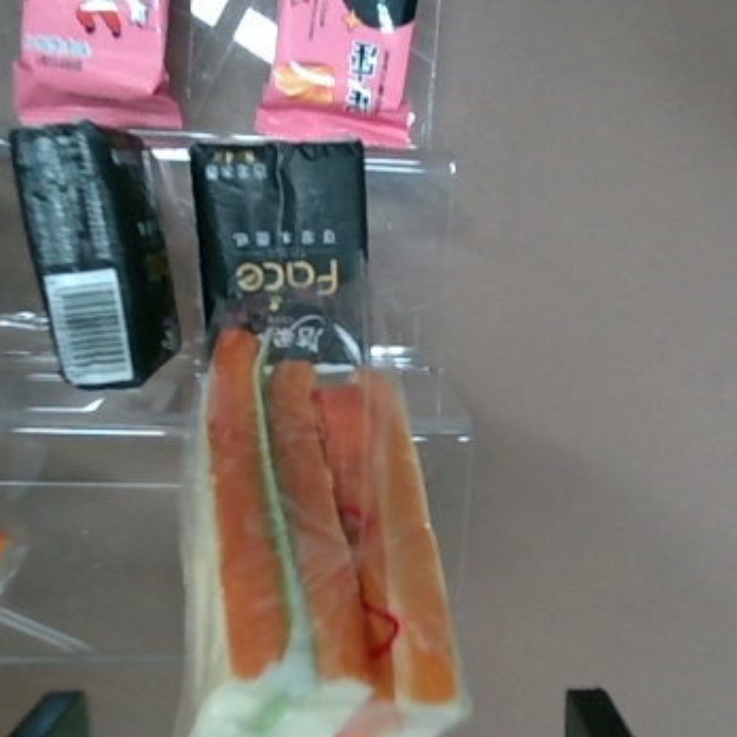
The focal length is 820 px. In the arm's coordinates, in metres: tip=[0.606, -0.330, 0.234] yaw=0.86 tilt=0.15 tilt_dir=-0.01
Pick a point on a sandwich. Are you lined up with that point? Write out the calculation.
Sandwich: pixel (314, 587)
Where the gripper would land: (335, 698)
Gap right in the picture ≈ -0.003 m
Gap up in the picture ≈ 0.022 m
Picture right, in the arm's axes = (cos(yaw), sin(yaw)) = (cos(0.86), sin(0.86)) = (0.652, 0.758)
Picture up, in the arm's axes = (-sin(yaw), cos(yaw)) = (-0.758, 0.652)
Move = gap right · picture right + gap up · picture up = -0.003 · (0.652, 0.758) + 0.022 · (-0.758, 0.652) = (-0.019, 0.012) m
New position = tip + move = (0.606, -0.330) + (-0.019, 0.012) = (0.587, -0.318) m
Distance to move = √((-0.019)² + 0.012²) = 0.022 m
Lined up (within 0.02 m)? 0.022 ≥ 0.02, so no
